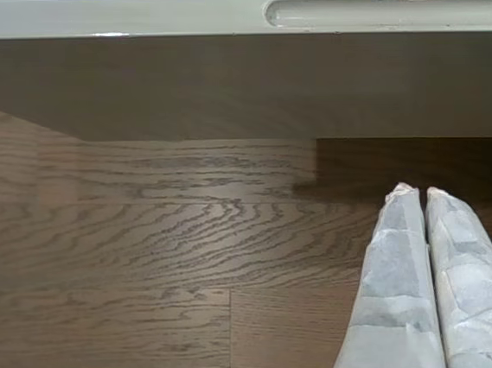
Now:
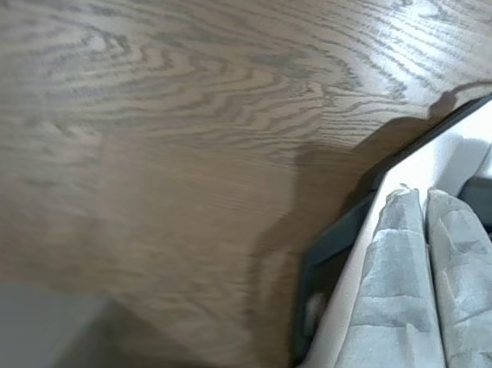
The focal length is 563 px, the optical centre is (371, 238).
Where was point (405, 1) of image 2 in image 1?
hidden
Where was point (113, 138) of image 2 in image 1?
[239, 293]
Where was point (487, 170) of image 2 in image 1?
out of view
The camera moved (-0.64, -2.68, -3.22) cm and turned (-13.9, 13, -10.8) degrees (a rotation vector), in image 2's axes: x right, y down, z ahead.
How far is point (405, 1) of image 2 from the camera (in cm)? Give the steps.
Same point in image 1: hidden, so can't triangulate
Depth ≈ 82.3 cm
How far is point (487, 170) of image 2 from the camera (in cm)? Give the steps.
Same point in image 1: out of view, so can't triangulate
Depth ≈ 64.0 cm
